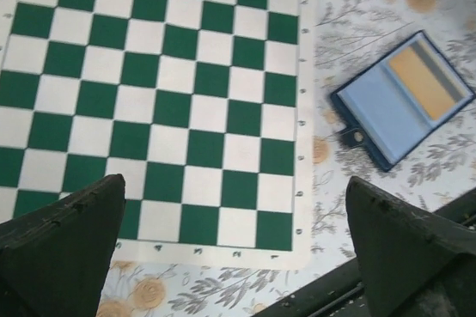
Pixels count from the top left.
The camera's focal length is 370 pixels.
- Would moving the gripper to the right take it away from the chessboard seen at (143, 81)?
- yes
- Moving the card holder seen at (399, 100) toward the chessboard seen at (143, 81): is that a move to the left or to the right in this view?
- left
